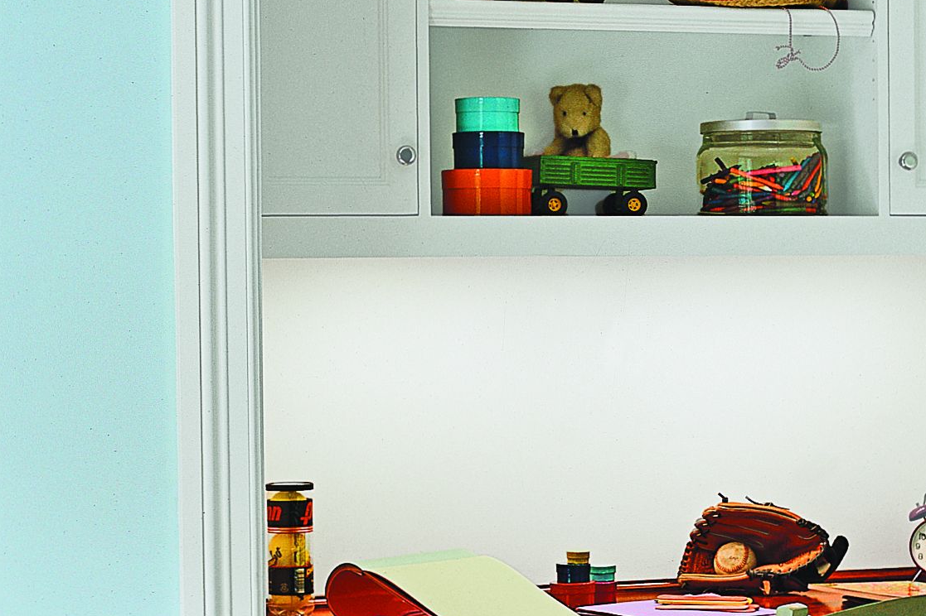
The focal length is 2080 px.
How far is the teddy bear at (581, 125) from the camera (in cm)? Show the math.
Edge pixels: (576, 83), (576, 155)
Real span ≈ 13.0 cm
Apparent span = 155 − 83 = 72 px
Distance = focal length × real span / apparent span = 2080 × 13.0 / 72 = 375.6 cm
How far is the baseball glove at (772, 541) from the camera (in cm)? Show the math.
Edge pixels: (687, 542), (844, 555)
Real span ≈ 28.8 cm
Apparent span = √((844 − 687)² + (555 − 542)²) = 158 px
Distance = focal length × real span / apparent span = 2080 × 28.8 / 158 = 379.1 cm
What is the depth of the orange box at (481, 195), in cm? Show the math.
Edge pixels: (443, 192), (530, 192)
Real span ≈ 15.1 cm
Apparent span = 530 − 443 = 87 px
Distance = focal length × real span / apparent span = 2080 × 15.1 / 87 = 361.0 cm
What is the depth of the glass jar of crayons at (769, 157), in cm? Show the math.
Edge pixels: (696, 164), (826, 164)
Real span ≈ 23.3 cm
Apparent span = 826 − 696 = 130 px
Distance = focal length × real span / apparent span = 2080 × 23.3 / 130 = 372.8 cm
